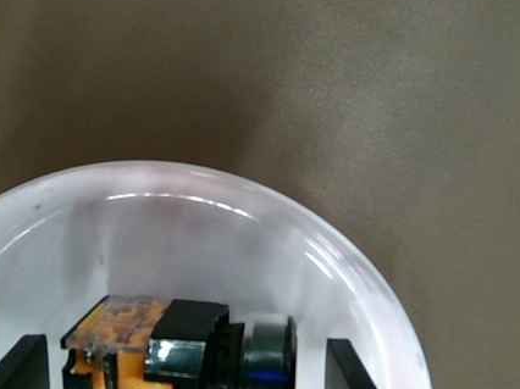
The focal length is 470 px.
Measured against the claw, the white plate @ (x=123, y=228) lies left.
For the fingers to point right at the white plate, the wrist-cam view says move up.
